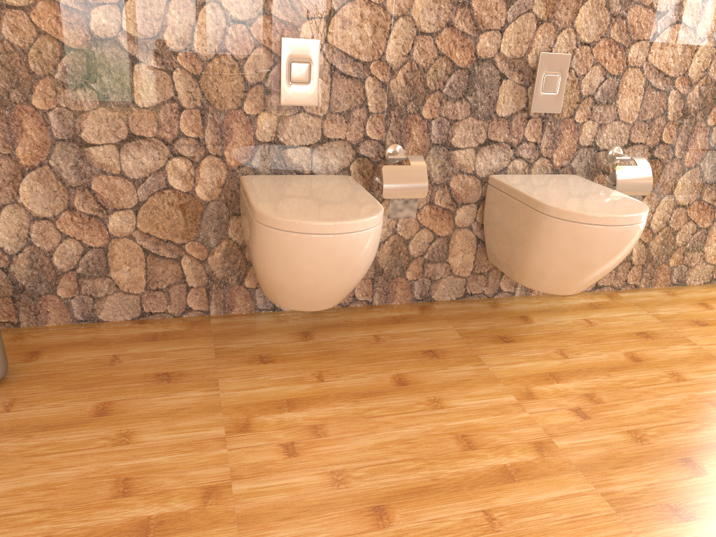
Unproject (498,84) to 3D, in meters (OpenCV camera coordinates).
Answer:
(0.48, -0.63, 2.11)

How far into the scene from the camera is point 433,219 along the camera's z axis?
2.24 metres

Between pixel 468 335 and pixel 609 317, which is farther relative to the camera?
pixel 609 317

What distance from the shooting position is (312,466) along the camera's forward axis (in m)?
1.48

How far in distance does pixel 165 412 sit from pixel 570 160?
1.65 meters

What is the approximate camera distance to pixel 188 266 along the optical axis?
2.06 meters

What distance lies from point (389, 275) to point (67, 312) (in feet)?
3.59

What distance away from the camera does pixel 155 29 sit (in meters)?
1.77

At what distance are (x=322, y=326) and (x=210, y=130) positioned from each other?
75 cm

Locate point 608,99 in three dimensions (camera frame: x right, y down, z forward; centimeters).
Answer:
(91, -61, 225)

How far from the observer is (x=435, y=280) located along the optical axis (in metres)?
2.34

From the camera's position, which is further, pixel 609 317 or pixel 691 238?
pixel 691 238

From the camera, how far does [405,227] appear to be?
87.4 inches

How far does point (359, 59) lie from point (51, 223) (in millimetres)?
1077

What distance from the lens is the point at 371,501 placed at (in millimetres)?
1386

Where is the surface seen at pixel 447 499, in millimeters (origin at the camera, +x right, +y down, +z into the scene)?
(204, 525, 1408)

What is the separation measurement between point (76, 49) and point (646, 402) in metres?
1.93

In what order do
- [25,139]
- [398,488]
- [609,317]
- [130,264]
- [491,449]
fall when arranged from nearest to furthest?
1. [398,488]
2. [491,449]
3. [25,139]
4. [130,264]
5. [609,317]

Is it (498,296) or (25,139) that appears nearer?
(25,139)

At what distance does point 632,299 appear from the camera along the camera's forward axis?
2.55 metres

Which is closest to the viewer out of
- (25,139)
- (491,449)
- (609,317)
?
(491,449)

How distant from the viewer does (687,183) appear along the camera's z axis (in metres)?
2.49

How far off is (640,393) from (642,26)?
1.27 metres
